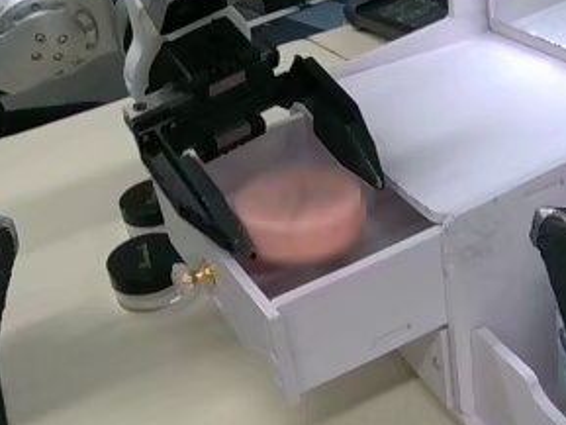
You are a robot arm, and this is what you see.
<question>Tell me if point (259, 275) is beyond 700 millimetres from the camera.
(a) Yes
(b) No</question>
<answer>b</answer>
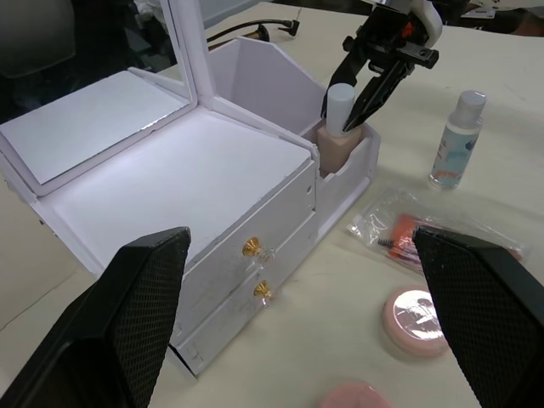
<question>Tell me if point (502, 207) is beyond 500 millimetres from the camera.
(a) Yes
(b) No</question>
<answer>b</answer>
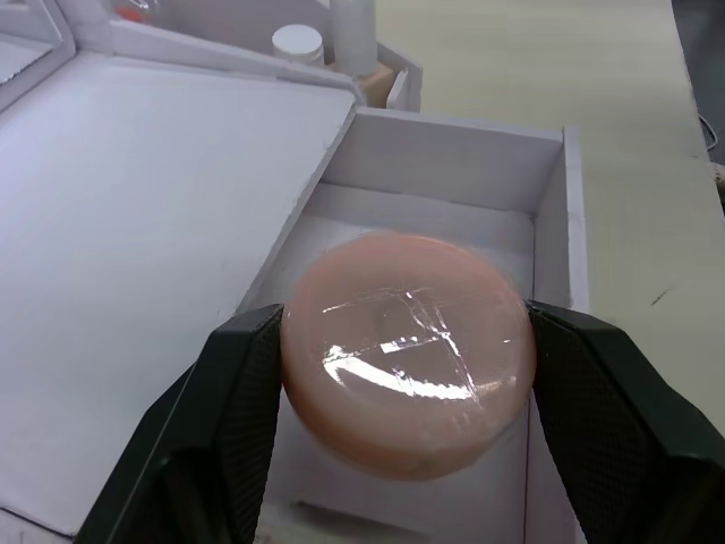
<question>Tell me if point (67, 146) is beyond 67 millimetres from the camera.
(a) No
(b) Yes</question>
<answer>b</answer>
